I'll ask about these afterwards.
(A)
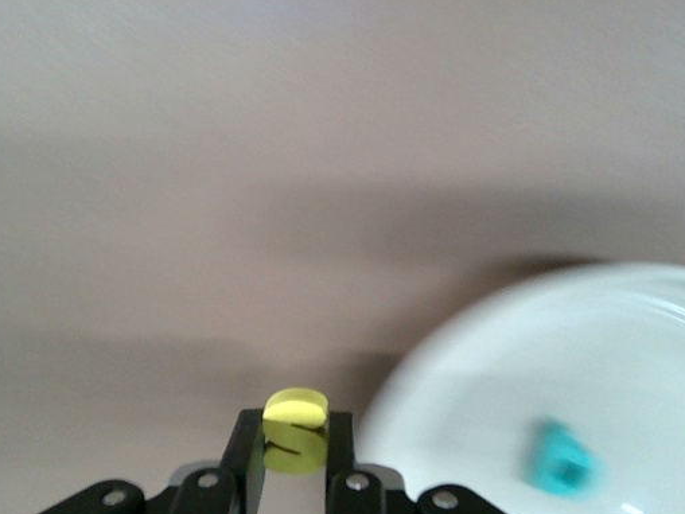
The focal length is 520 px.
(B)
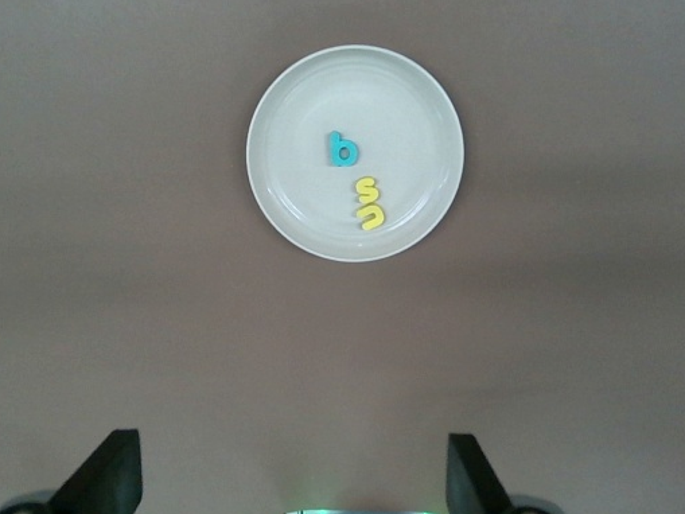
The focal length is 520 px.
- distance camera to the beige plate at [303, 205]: 513 millimetres
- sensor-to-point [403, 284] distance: 544 millimetres
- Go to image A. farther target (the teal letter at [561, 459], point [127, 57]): The teal letter at [561, 459]
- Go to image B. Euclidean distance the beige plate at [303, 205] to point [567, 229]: 262 millimetres
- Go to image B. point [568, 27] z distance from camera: 452 millimetres
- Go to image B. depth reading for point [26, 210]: 528 millimetres
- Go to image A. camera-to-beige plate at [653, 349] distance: 213 millimetres
